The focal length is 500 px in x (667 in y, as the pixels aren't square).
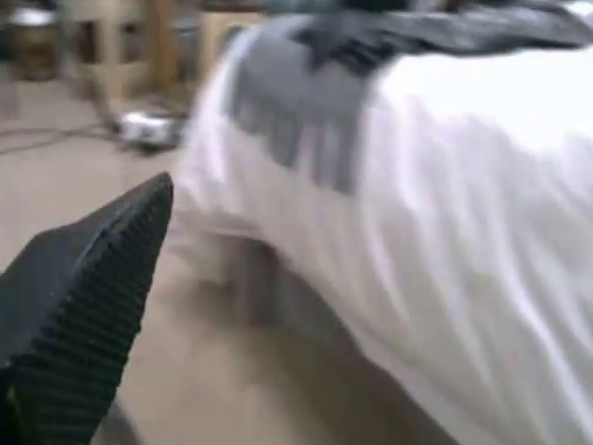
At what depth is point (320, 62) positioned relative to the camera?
2.454 feet

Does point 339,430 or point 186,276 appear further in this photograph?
point 186,276

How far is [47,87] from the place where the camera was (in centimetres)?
297.8

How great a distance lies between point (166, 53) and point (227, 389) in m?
2.256

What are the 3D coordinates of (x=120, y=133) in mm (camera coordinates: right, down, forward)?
(-790, -305, 2327)

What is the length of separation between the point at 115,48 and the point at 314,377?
2220 mm

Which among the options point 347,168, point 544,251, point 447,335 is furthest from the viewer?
point 347,168

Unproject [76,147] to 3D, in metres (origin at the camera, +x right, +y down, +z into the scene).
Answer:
(-0.923, -0.244, 2.193)

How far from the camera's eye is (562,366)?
39.0cm

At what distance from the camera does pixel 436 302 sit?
20.13 inches

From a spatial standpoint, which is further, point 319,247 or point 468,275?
point 319,247

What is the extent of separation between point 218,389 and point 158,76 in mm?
2255

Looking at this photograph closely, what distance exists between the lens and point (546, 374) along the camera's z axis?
403 mm

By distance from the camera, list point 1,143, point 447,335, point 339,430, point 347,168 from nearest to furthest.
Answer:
1. point 447,335
2. point 347,168
3. point 339,430
4. point 1,143

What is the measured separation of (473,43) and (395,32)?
0.102 m

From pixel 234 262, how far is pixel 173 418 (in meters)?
0.362

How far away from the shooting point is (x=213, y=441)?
93.1 centimetres

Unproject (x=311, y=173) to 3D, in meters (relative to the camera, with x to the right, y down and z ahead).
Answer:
(0.025, -0.056, 0.753)

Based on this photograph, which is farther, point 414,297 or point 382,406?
point 382,406

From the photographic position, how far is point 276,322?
3.963 feet

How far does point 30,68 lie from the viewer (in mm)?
3036

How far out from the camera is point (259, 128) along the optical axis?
912 mm

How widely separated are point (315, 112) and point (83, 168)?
4.983ft
